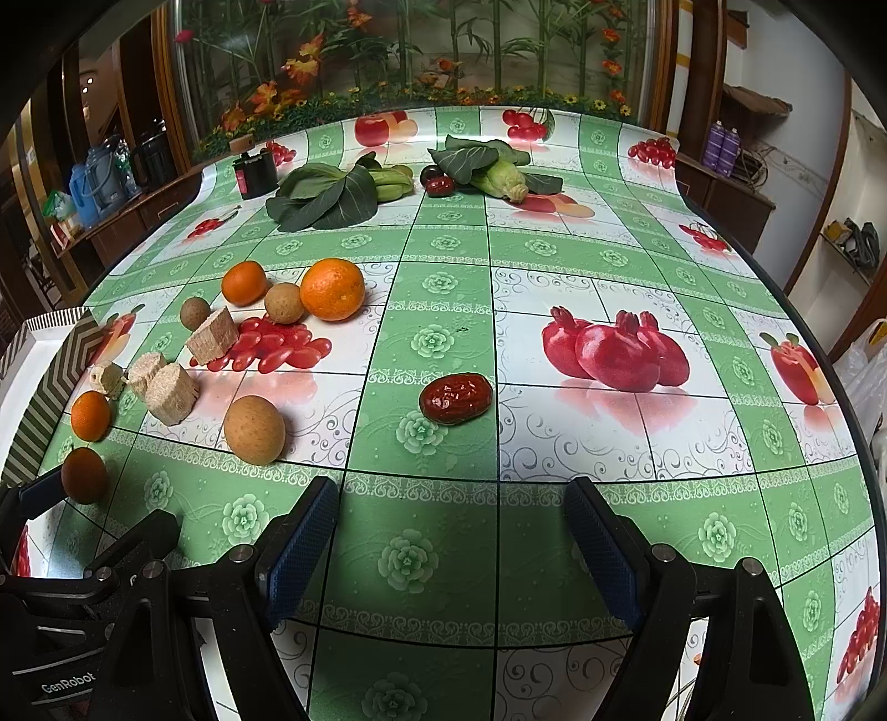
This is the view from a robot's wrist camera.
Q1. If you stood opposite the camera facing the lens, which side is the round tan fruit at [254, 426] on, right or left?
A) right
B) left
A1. A

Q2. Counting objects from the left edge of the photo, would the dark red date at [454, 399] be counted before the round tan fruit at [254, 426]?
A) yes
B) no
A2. B

